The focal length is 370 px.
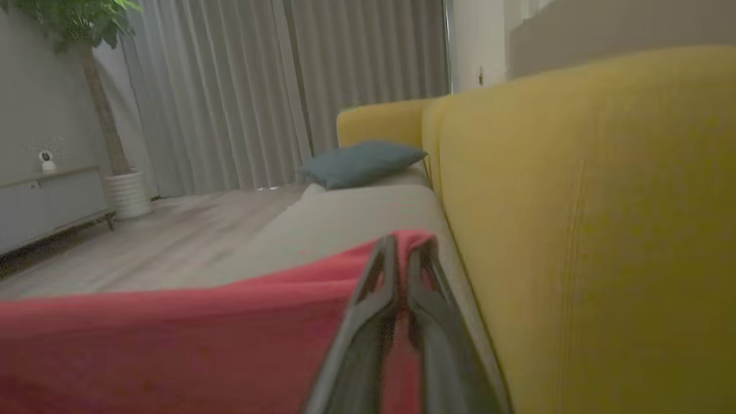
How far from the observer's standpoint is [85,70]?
2986 millimetres

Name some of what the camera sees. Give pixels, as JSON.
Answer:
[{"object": "garment", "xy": [148, 350]}]

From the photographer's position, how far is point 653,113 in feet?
0.867

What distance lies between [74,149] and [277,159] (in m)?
1.570

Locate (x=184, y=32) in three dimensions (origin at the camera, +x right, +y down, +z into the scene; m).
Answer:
(-1.689, -1.617, 3.526)

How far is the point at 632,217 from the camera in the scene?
10.66 inches

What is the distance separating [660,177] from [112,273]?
2297 mm

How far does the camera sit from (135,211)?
3.137 meters

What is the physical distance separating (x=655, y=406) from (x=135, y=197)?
3567 millimetres

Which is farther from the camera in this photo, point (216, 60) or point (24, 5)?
point (216, 60)

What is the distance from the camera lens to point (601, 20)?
0.749 m

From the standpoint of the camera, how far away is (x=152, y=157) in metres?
3.847

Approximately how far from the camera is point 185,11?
3.486 metres

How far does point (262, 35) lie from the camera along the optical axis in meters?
3.461

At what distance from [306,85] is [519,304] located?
11.364 feet

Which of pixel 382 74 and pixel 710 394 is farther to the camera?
pixel 382 74

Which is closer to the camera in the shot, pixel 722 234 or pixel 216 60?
pixel 722 234

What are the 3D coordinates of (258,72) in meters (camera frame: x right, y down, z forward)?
(-1.018, -1.257, 3.540)
